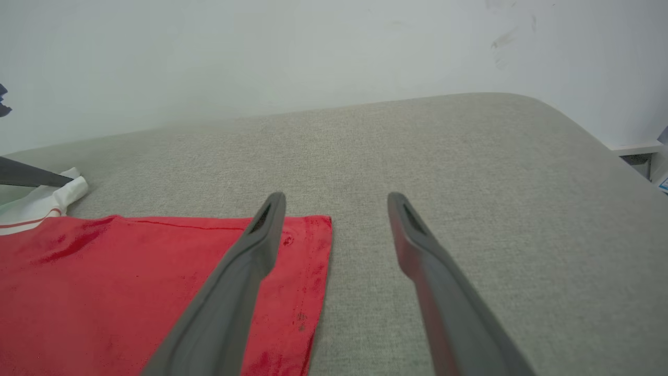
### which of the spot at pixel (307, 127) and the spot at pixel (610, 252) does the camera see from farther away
spot at pixel (307, 127)

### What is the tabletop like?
It is a plain, speckled grey surface with a rounded corner.

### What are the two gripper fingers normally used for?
They are used for grasping and holding objects.

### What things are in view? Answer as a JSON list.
["red cloth", "white cloth", "grey table", "white wall", "gripper fingers"]

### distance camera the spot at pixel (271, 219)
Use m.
0.088

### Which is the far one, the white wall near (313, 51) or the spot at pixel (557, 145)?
white wall near (313, 51)

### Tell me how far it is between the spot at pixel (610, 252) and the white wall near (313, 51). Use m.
0.498

